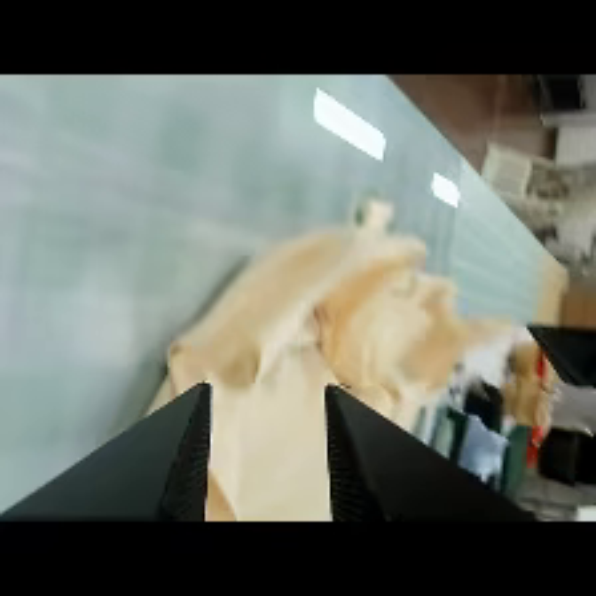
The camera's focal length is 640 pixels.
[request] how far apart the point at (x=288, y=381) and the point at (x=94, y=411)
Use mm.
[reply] 184mm
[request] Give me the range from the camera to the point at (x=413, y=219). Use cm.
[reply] 70.3cm
